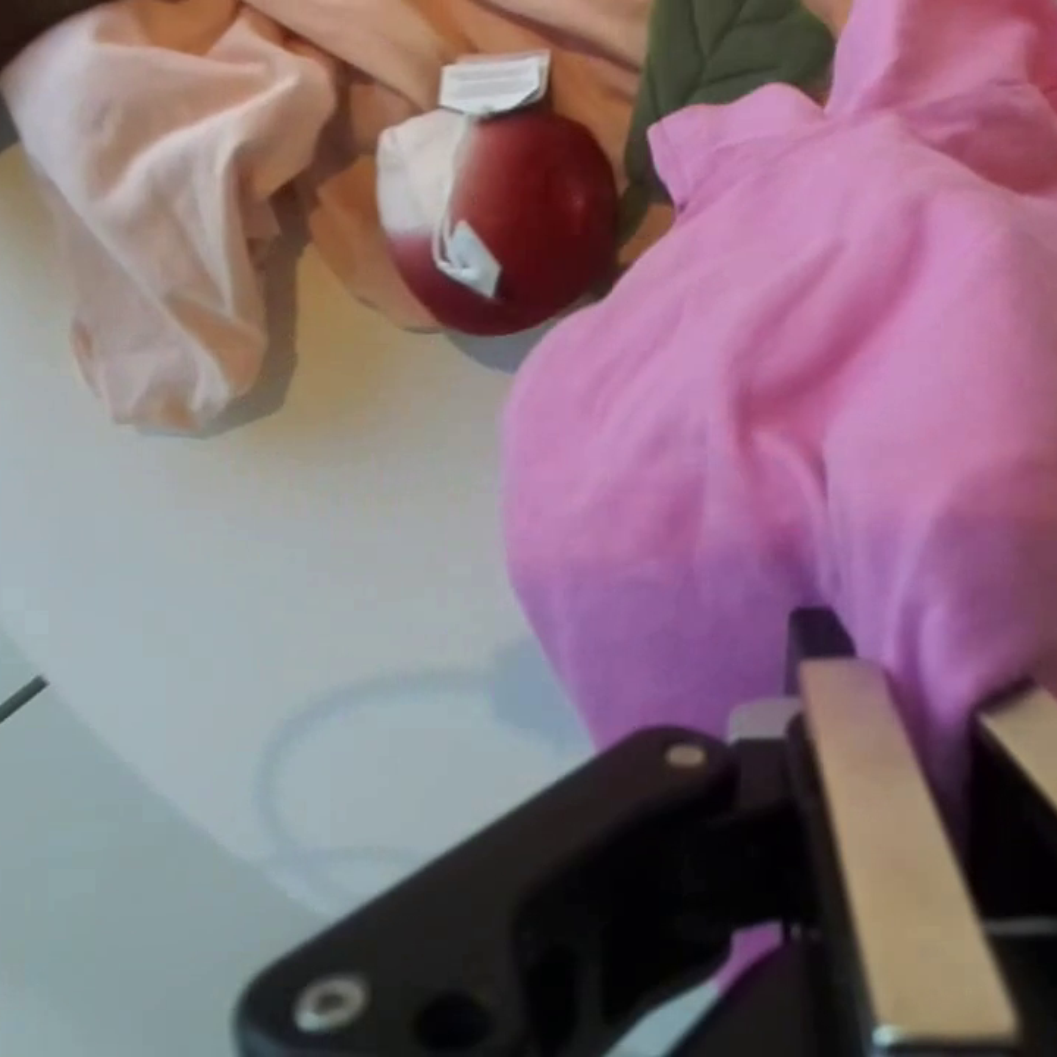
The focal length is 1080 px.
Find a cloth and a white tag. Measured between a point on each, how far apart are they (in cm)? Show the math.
Cloth: pixel (198, 104), depth: about 34.4 cm
White tag: pixel (486, 85), depth: about 35.2 cm
Gap in the image plane: about 9.1 cm
Depth gap = 35.2 - 34.4 = 0.8 cm
Total distance = sqrt(gap in the image plane^2 + depth gap^2) = sqrt(9.1^2 + 0.8^2) = 9.1 cm
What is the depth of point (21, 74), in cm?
35.2
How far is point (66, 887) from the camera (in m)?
0.567
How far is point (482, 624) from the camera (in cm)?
46.7
